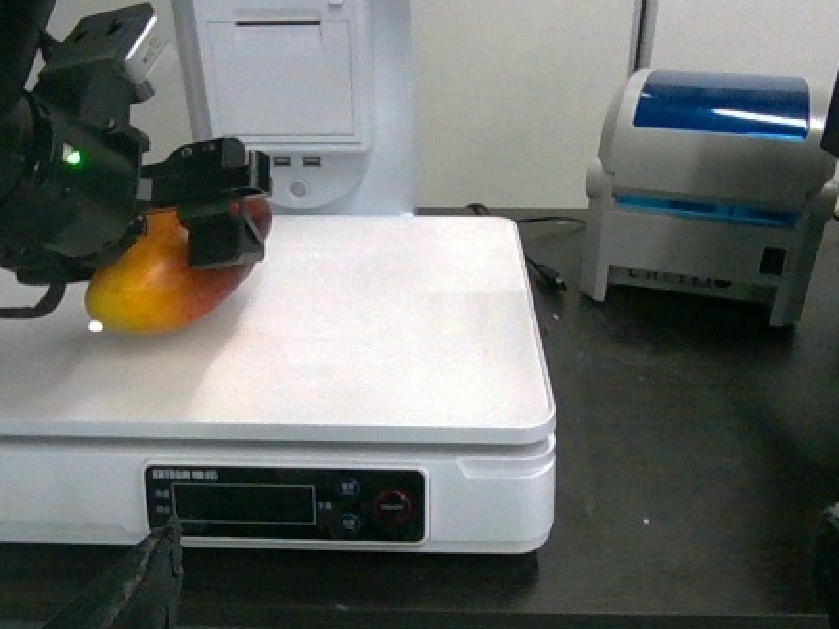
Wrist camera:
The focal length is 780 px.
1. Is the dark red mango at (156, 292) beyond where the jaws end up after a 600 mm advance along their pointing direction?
no
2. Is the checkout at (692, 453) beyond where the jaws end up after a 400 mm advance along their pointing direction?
no
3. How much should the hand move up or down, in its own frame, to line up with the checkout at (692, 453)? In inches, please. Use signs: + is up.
-8.5
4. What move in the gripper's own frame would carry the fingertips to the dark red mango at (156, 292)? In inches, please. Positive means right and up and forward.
[-5.5, -3.3, 10.6]
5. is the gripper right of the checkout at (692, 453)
no
